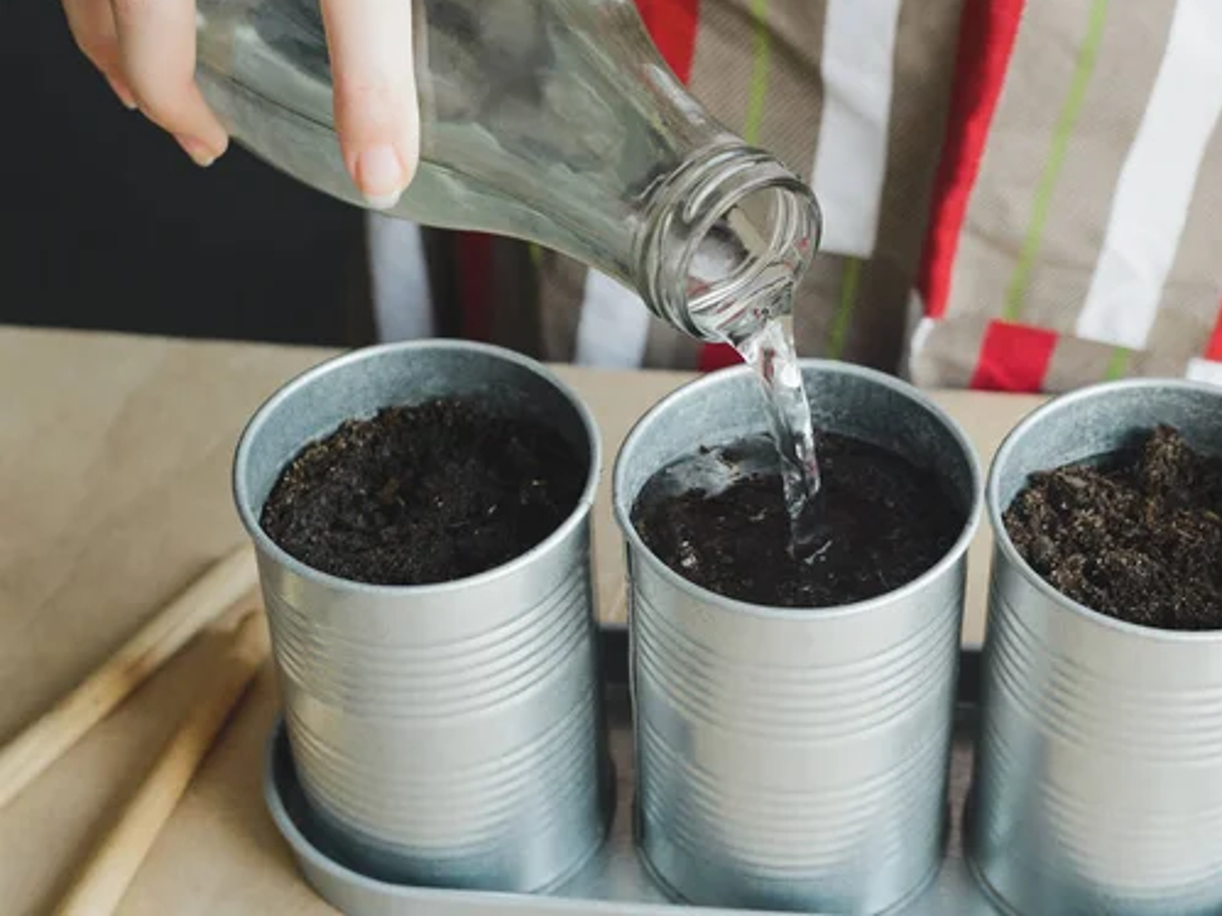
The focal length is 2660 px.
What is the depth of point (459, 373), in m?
0.696
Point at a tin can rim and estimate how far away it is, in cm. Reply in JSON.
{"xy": [799, 613], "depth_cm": 60.9}
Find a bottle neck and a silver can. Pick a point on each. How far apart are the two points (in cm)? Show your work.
Bottle neck: pixel (726, 243), depth ≈ 64.7 cm
Silver can: pixel (437, 660), depth ≈ 63.4 cm
Offset across the image ≈ 12.1 cm
Depth offset = 64.7 − 63.4 = 1.3 cm
Straight-line distance = √(offset across the image² + depth offset²) = √(12.1² + 1.3²) = 12.2 cm
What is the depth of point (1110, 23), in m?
0.837
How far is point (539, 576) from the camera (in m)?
0.635
